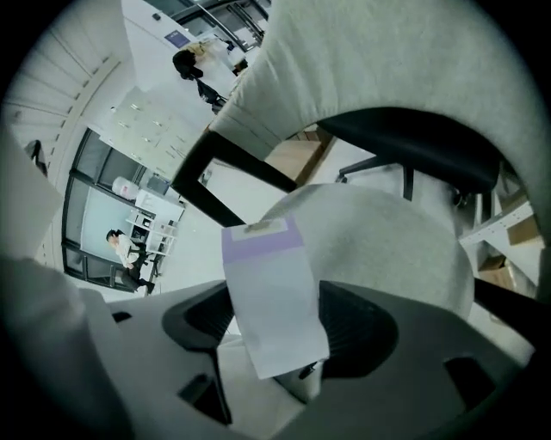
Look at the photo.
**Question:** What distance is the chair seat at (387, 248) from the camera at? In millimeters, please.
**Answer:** roughly 137 mm

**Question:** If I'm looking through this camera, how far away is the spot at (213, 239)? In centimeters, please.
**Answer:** roughly 122.2 cm

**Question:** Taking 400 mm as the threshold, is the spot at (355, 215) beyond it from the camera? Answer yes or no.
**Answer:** no

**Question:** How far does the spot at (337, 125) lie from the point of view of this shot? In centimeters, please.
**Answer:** roughly 27.1 cm

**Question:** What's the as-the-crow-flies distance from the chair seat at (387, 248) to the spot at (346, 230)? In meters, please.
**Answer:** roughly 0.062 m

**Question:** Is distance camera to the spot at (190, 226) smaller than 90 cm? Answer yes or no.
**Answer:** no

